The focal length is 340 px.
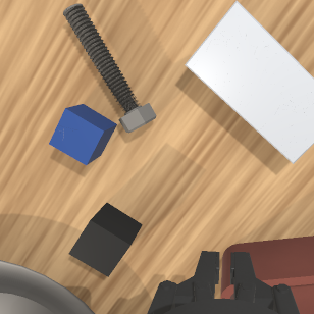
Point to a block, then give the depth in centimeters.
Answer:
(264, 84), 23.7 centimeters

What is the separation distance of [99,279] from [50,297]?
48 millimetres

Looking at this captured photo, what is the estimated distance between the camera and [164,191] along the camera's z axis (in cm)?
30.5

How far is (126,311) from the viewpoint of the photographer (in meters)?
0.35

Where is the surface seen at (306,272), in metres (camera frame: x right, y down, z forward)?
(0.113, 0.088, 0.238)

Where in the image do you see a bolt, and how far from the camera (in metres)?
[108,69], 0.270 metres

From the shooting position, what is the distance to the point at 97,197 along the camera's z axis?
12.61 inches

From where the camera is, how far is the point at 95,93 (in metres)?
0.30

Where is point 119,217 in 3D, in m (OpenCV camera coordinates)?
(-0.031, 0.054, 0.309)

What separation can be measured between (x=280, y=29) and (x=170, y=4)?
8.5 cm

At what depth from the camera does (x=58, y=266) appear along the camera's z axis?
1.143ft

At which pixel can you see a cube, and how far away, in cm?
(106, 238), 28.5 cm

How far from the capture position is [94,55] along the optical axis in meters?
0.27

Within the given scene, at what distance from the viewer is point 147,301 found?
0.34 m

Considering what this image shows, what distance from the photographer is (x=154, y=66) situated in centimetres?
28.0
